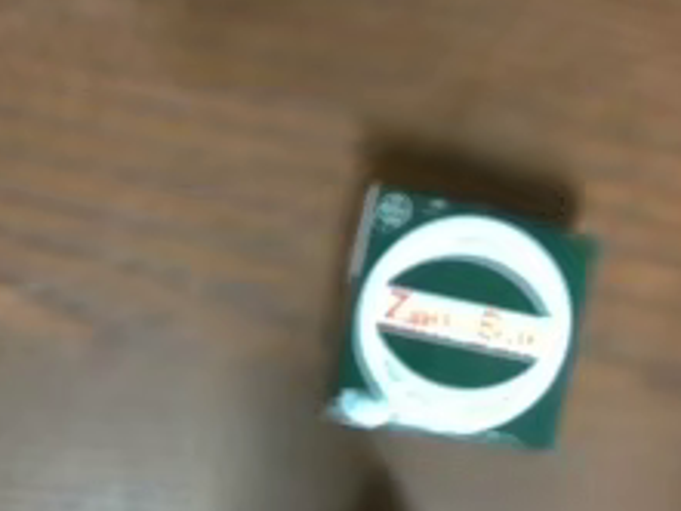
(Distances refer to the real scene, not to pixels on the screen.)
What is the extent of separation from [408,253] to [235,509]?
0.298ft

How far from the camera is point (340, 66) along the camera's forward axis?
0.938 ft

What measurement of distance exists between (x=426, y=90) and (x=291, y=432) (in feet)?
0.347

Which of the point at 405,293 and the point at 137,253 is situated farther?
the point at 137,253

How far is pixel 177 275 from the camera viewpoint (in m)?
0.285

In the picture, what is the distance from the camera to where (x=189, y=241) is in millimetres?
284

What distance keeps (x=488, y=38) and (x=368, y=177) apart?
54mm

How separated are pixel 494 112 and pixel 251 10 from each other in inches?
2.97

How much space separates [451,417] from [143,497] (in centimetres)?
9.1

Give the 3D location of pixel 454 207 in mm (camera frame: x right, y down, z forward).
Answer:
(30, -13, 264)

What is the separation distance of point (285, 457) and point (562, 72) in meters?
0.138

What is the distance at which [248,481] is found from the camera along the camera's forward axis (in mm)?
288

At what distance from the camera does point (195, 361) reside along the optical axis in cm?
28.6

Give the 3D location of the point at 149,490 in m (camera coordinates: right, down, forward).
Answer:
(-0.053, 0.067, 0.286)

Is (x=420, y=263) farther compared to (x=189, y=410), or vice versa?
(x=189, y=410)

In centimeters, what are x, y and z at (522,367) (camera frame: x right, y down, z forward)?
(4.9, 3.0, 26.5)

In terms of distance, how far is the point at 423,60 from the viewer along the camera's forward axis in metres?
0.288

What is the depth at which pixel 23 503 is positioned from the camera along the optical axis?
284 mm

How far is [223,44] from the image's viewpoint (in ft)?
0.929

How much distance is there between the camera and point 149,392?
0.285 metres

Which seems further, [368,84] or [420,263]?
[368,84]
